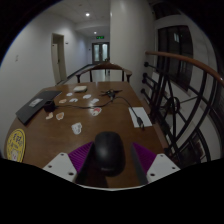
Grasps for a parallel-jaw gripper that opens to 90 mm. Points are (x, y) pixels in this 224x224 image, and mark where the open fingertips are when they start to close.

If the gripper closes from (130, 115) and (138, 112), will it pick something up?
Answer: Yes

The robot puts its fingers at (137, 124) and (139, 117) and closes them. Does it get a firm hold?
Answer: No

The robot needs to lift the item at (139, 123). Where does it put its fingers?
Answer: [[130, 122], [146, 119]]

